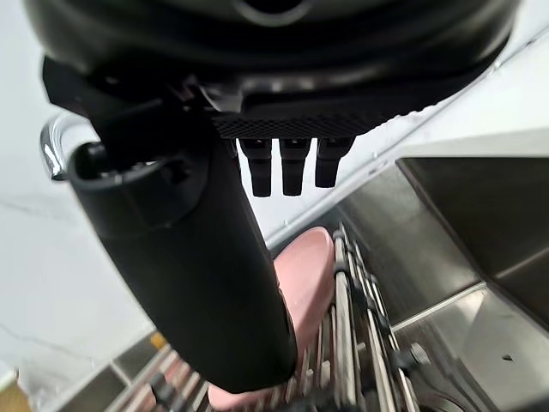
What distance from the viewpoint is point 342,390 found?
11.0cm

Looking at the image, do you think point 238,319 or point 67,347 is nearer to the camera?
point 238,319

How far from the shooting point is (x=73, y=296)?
2.164 feet

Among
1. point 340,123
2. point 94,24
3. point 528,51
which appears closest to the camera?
point 94,24

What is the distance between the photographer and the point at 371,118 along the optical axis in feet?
0.209

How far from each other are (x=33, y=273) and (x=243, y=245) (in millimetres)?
872

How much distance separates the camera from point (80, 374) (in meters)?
0.721

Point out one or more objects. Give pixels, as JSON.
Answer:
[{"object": "plate", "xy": [302, 278]}]

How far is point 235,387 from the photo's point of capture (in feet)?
0.279

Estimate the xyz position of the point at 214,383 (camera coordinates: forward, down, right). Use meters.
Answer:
(0.083, 0.056, -0.021)

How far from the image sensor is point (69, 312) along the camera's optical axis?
676mm

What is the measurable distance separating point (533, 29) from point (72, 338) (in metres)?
1.209

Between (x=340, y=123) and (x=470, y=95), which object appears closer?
(x=340, y=123)

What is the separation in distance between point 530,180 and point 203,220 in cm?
26.3

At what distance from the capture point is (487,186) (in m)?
0.239

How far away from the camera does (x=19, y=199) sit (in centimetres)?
58.1

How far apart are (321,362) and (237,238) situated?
123 mm

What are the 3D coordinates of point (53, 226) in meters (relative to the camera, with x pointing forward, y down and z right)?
(0.598, 0.040, -0.524)
